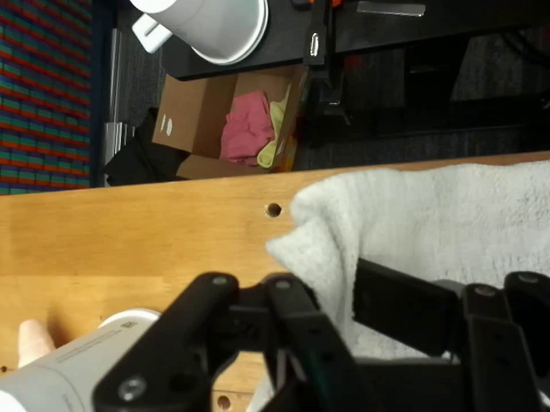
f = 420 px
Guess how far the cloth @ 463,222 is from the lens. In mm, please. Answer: Estimated at 190 mm.
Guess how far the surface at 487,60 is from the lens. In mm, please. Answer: Estimated at 1012 mm.
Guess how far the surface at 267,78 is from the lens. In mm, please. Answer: Estimated at 1172 mm.
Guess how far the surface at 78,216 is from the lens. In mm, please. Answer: Estimated at 321 mm.
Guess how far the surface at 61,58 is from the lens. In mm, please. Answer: Estimated at 1178 mm.
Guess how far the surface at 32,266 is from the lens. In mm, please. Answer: Estimated at 335 mm.
